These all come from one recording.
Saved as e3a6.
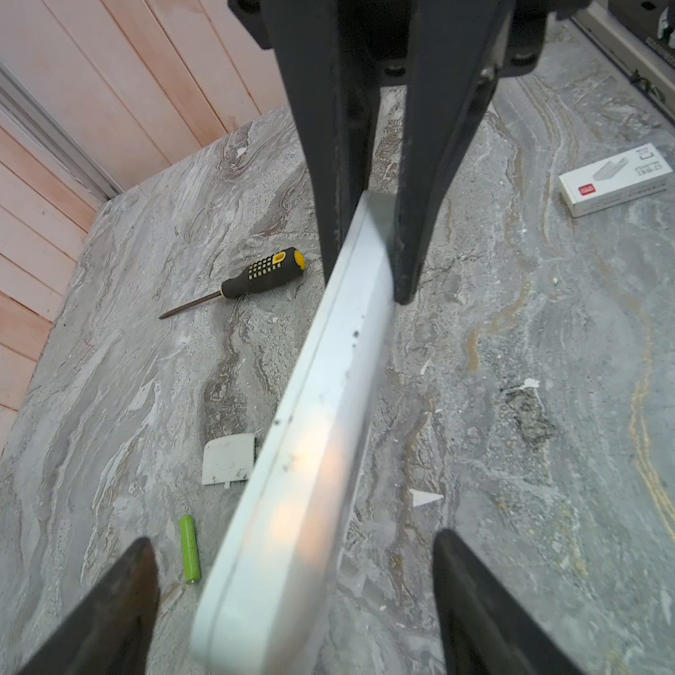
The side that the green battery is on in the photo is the left.
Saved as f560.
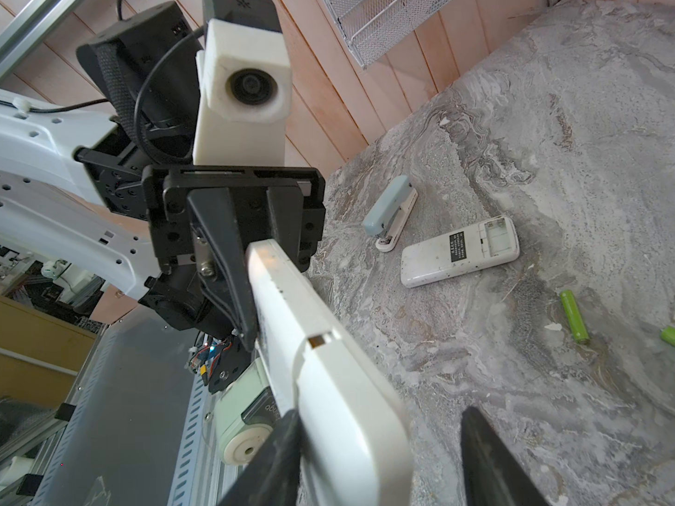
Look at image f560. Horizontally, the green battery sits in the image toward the right.
